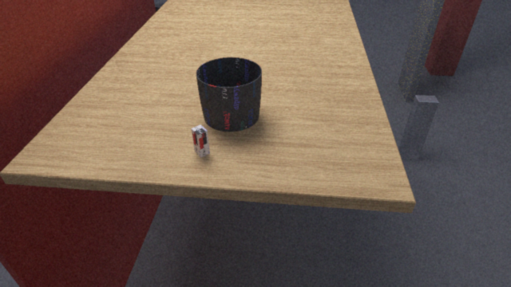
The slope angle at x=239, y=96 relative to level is 89 deg.
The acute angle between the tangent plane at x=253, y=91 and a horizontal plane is 88 deg.
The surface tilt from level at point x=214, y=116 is 85 deg.
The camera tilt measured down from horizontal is 38 deg.
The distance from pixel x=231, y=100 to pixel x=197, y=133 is 100 millimeters.
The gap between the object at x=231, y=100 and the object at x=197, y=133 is 58 millimeters.
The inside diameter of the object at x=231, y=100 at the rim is 133 millimeters.
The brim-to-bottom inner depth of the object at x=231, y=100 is 104 millimeters.
